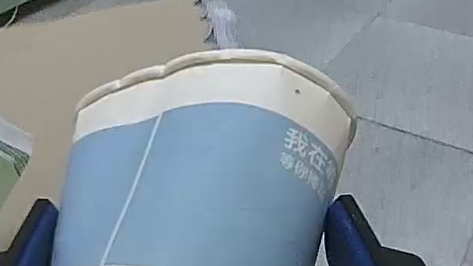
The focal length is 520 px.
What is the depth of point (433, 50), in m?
1.291
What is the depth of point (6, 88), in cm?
39.0
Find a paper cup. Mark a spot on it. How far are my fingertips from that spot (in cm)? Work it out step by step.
Where the fingertips would meet: pixel (199, 214), depth ≈ 12.9 cm
Paper cup: pixel (204, 165), depth ≈ 10.7 cm
Forward = object depth - fingertip depth = 10.7 - 12.9 = -2.2 cm
Right of the fingertips ≈ 0.1 cm
Down from the fingertips ≈ -1.7 cm
Total distance = √(forward² + right² + down²) = √((-2.2)² + 0.1² + (-1.7)²) = 2.8 cm
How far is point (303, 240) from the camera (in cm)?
10.7
